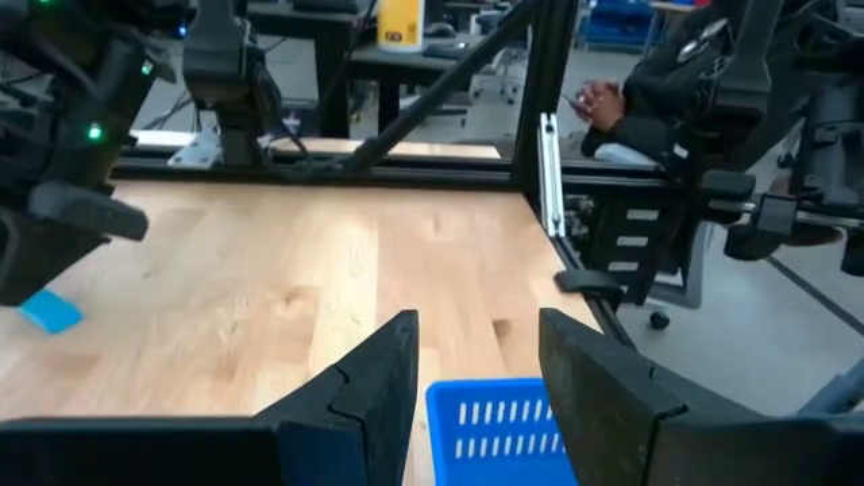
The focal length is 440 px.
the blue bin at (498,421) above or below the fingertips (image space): below
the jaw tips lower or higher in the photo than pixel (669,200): lower
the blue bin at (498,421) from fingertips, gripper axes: right: 2cm, then down: 11cm, then forward: 9cm
